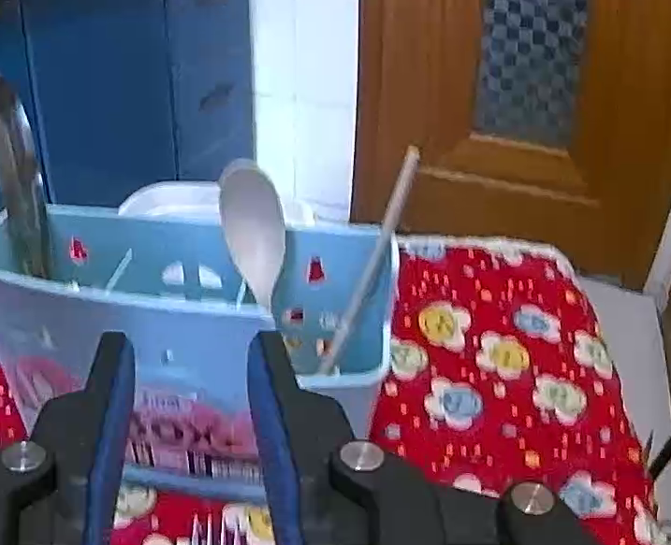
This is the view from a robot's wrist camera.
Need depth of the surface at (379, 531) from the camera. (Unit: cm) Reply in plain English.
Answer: Depth: 6.9 centimetres.
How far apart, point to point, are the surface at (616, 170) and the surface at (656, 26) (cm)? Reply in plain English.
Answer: The distance is about 35.2 centimetres.
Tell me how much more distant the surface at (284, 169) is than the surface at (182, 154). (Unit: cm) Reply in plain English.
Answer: That's about 36.7 centimetres.
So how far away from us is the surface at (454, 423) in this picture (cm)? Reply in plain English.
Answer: 34.0 centimetres.
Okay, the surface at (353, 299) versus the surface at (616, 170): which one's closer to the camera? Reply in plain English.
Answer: The surface at (353, 299) is closest.
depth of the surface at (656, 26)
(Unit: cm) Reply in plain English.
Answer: That's 105.4 centimetres.
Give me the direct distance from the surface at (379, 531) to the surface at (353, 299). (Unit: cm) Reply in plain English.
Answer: Close to 19.5 centimetres.
